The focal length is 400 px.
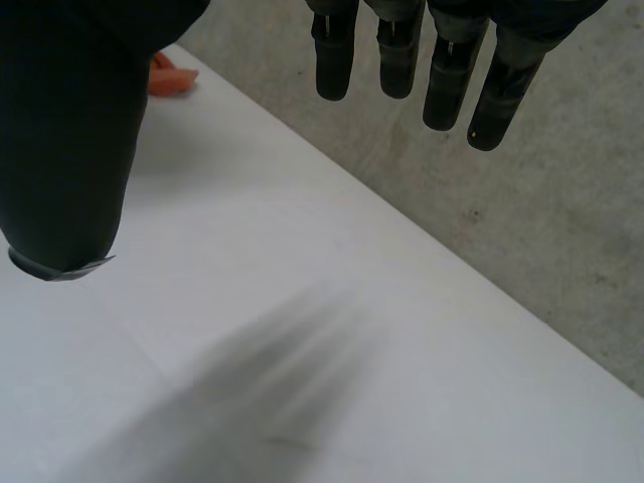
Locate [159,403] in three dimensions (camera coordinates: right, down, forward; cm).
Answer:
(-9.6, 9.9, 23.7)

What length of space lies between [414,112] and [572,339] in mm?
447

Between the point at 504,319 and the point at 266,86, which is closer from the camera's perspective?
the point at 504,319

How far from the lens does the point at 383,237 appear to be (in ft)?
1.927

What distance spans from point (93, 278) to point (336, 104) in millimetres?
568

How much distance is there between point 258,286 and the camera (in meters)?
0.364

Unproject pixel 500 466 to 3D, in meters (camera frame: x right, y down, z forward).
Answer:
(0.153, 0.192, 0.331)

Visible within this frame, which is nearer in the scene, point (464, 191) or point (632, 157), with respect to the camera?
point (632, 157)

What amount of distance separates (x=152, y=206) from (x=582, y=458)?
49.3 centimetres

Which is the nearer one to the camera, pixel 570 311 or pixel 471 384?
pixel 471 384

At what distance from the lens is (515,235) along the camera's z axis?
0.632m

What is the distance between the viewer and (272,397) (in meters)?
0.279

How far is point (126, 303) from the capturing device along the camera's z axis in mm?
281

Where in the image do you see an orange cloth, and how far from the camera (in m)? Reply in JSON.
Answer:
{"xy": [171, 71], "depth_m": 0.591}

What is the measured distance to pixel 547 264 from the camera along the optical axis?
61.7 centimetres

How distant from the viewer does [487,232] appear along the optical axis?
0.653m

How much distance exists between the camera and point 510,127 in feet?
1.970

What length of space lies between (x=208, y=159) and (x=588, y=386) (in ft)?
1.931
